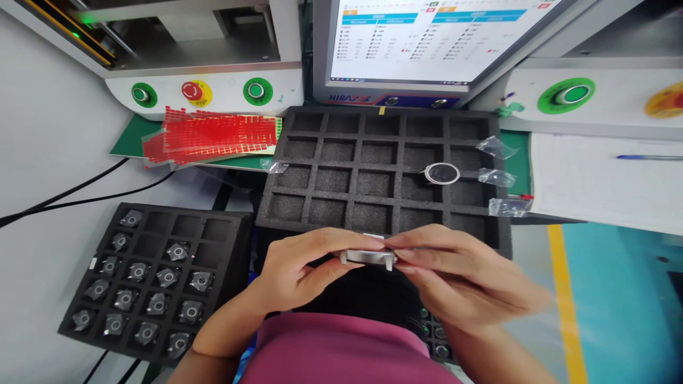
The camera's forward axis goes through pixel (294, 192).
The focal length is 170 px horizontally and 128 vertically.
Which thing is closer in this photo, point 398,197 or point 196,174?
point 398,197

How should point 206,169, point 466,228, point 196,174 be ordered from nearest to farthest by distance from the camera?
point 466,228 → point 206,169 → point 196,174

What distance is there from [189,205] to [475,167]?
0.94 meters

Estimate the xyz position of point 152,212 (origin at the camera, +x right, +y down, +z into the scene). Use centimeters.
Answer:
(-33.1, 6.1, 39.8)

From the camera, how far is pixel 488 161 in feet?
0.92

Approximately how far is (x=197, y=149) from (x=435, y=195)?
44.5cm

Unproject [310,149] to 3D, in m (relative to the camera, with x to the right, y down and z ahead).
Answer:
(0.031, -0.107, 0.322)

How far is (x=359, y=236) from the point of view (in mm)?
117

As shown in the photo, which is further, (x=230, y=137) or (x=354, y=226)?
(x=230, y=137)

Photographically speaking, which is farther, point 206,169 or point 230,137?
point 206,169

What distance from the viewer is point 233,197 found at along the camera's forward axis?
1.03 m

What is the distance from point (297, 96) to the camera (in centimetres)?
33.5

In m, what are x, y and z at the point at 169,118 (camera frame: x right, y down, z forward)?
(-0.267, -0.211, 0.366)

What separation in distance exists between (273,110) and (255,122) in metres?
0.05

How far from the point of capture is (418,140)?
0.927ft

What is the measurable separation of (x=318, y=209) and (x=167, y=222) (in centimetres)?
34.7

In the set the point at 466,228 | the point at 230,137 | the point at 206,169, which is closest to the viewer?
the point at 466,228

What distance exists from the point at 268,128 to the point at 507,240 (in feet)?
1.46

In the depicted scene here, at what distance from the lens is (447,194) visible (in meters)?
0.25

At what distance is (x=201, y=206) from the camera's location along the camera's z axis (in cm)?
85.5

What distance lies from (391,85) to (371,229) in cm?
32.5

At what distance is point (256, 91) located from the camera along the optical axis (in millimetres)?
316

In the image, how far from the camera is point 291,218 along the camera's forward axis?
0.949 ft
